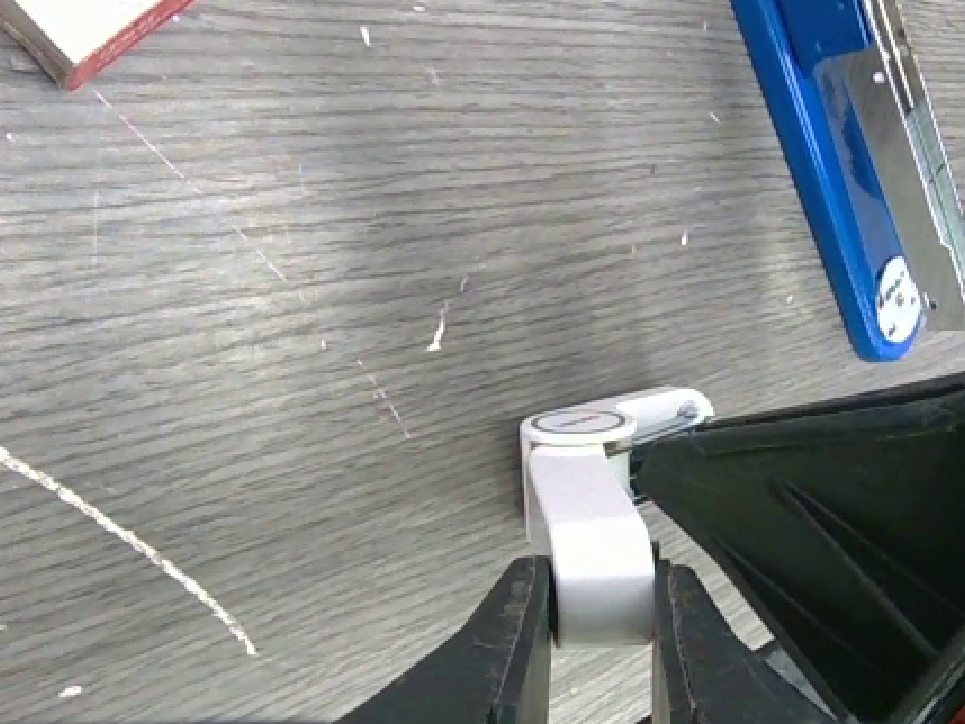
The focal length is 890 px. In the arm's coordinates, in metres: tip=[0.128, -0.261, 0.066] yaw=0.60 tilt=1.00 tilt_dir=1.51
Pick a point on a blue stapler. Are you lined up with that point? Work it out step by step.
Blue stapler: pixel (844, 129)
Spot straight below the gripper: (416, 531)
Gap right in the picture ≈ 0.129 m
Gap up in the picture ≈ 0.101 m
Picture right, in the arm's axes = (cos(yaw), sin(yaw)) = (cos(0.60), sin(0.60)) = (0.825, 0.565)
Picture up, in the arm's axes = (-sin(yaw), cos(yaw)) = (-0.565, 0.825)
Move = gap right * picture right + gap up * picture up = 0.129 * (0.825, 0.565) + 0.101 * (-0.565, 0.825) = (0.049, 0.156) m
Goal = tip + move = (0.128, -0.261) + (0.049, 0.156) = (0.177, -0.105) m
Length of the move = sqrt(0.049^2 + 0.156^2) = 0.164 m
Lined up (within 0.02 m)? 0.164 >= 0.02, so no
